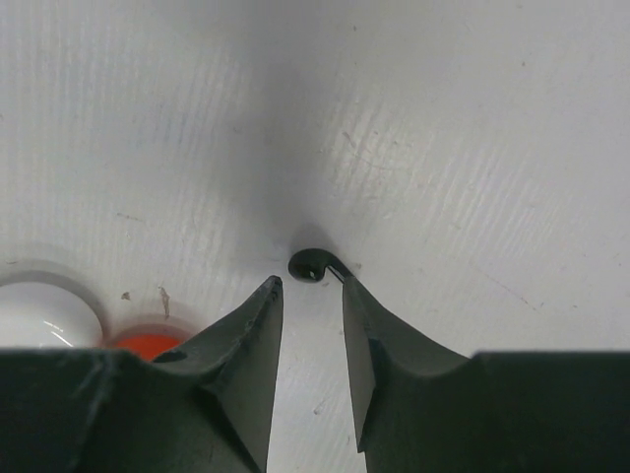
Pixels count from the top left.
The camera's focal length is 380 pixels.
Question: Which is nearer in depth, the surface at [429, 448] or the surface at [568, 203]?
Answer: I'd say the surface at [429, 448].

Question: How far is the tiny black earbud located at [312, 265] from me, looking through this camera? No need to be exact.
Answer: Approximately 16 centimeters.

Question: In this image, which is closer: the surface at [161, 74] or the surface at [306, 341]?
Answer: The surface at [161, 74] is in front.

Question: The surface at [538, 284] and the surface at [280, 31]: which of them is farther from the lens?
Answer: It would be the surface at [538, 284].

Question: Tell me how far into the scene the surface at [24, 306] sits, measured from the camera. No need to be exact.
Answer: Looks like 15 centimeters.

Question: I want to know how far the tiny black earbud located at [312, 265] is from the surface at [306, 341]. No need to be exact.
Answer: roughly 4 centimeters

